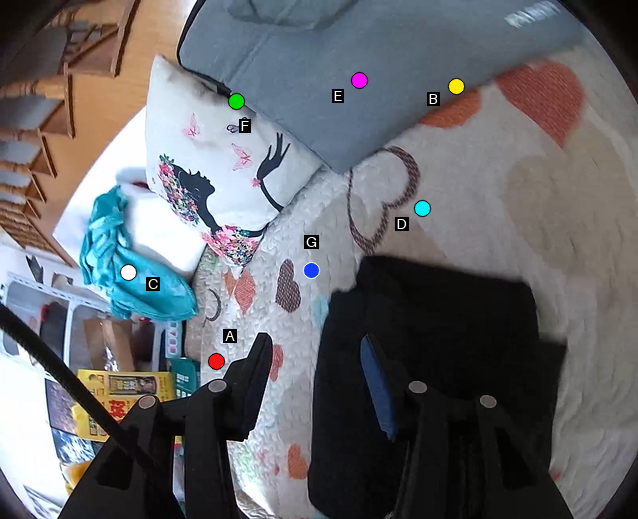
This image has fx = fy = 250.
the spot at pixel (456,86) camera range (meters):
0.144
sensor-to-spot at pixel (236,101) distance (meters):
0.262
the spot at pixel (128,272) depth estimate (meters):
0.549
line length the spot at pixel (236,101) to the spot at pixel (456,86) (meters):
0.273
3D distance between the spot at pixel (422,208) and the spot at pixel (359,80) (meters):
0.141
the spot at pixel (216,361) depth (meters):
0.533
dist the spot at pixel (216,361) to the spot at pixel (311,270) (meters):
0.380
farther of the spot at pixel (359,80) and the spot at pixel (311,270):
spot at pixel (311,270)
